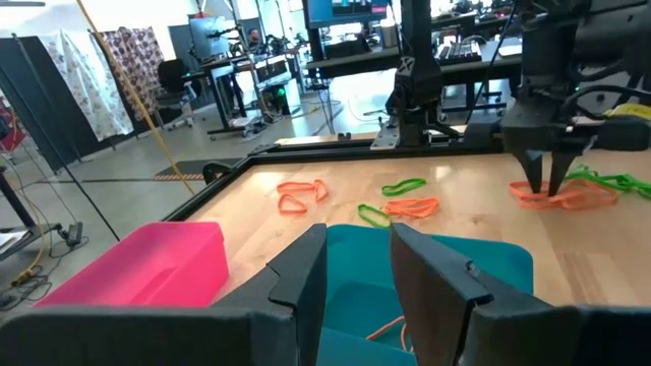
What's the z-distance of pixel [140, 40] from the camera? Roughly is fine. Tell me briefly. Roughly 15 ft.
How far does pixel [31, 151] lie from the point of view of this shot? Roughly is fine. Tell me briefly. 13 ft, roughly.
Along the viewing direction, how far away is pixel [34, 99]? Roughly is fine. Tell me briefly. Roughly 13 ft.
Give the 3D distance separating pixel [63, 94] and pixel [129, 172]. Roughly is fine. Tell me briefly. That's roughly 5 ft.
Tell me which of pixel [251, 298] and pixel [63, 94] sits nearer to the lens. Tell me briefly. That would be pixel [251, 298].
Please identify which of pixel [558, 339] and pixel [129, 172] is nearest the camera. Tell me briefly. Pixel [558, 339] is nearer.
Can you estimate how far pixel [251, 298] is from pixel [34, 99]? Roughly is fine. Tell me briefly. I'd say 18 ft.
